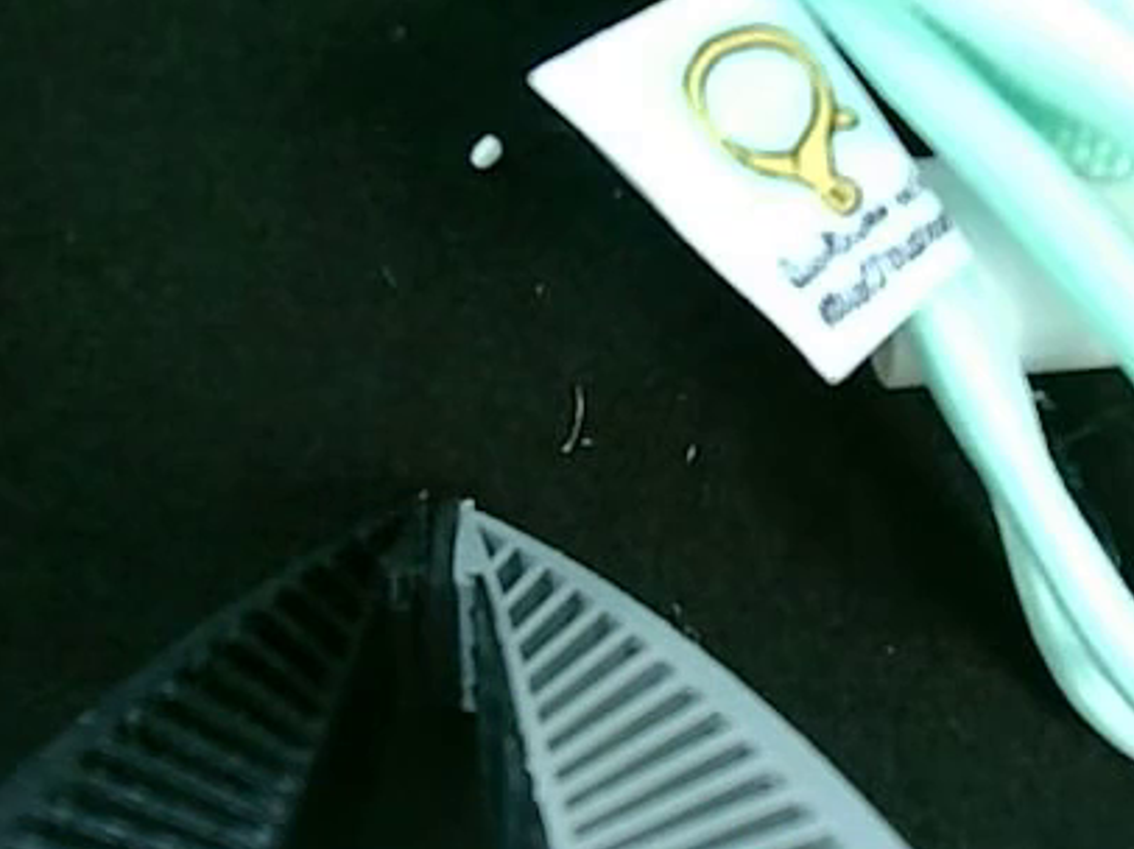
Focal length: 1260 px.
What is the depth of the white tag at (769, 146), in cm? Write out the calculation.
Actual size ≈ 3.8 cm
Edge pixels: (638, 15), (920, 297)
Size in the image = √((920 − 638)² + (297 − 15)²) = 399 px
Distance from the camera = focal length × actual size ÷ size in the image = 1260 × 3.8 ÷ 399 = 12.0 cm
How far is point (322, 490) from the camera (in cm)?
15.2
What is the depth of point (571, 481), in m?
0.151
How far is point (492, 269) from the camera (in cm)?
15.2
